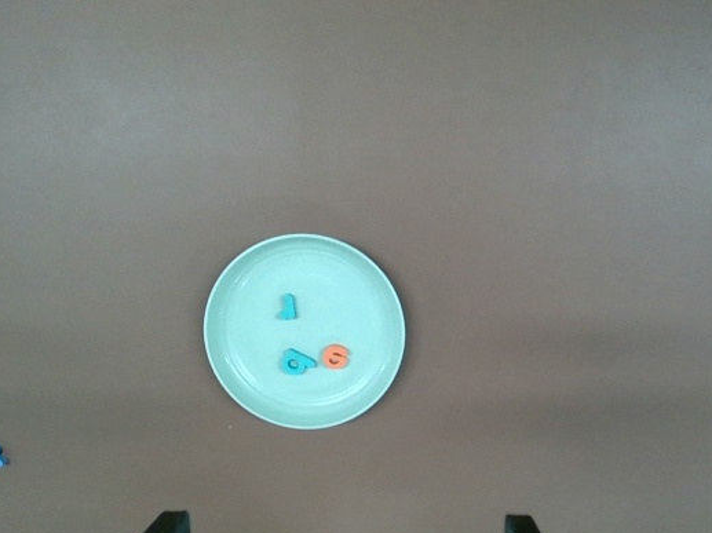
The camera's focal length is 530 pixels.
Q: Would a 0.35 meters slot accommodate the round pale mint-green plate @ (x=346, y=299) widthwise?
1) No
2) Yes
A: 2
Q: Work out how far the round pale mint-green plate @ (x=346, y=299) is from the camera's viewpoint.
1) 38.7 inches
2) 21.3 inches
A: 2
